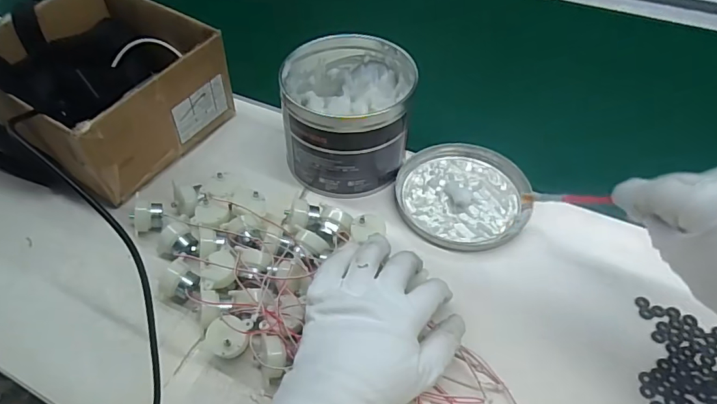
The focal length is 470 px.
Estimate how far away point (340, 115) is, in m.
0.422
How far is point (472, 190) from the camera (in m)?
0.467
